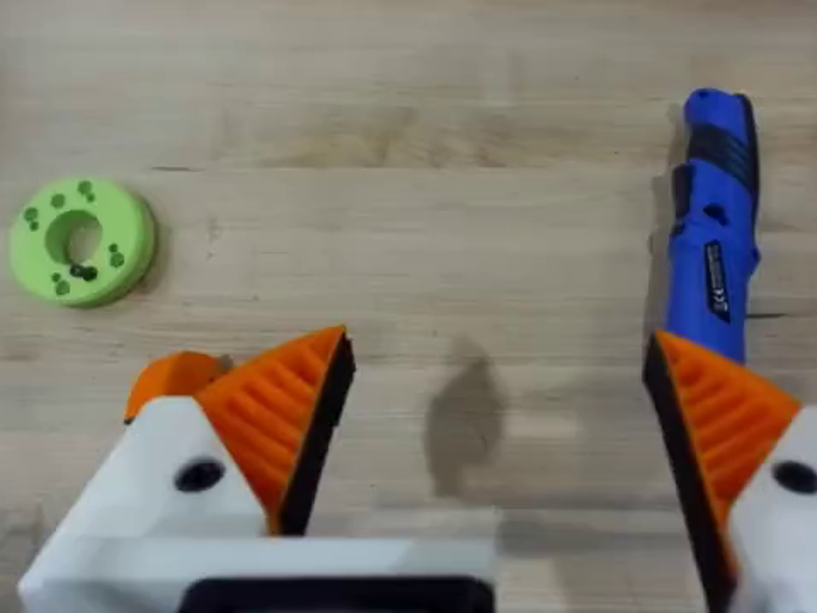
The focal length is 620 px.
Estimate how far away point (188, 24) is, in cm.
46.1
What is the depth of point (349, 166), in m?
0.437
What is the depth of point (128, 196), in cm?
41.6
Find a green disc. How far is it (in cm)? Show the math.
Pixel: (82, 242)
Opposite edges: (9, 242), (157, 242)
Size in the image = 157 - 9 = 148 px
True size ≈ 9.3 cm
Depth = focal length * true size / size in the image = 620 * 9.3 / 148 = 39.0 cm
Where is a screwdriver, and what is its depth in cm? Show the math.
Pixel: (708, 222)
Opposite edges: (675, 224), (755, 226)
Size in the image = sqrt((755 - 675)^2 + (226 - 224)^2) = 80 px
True size ≈ 4.8 cm
Depth = focal length * true size / size in the image = 620 * 4.8 / 80 = 37.2 cm
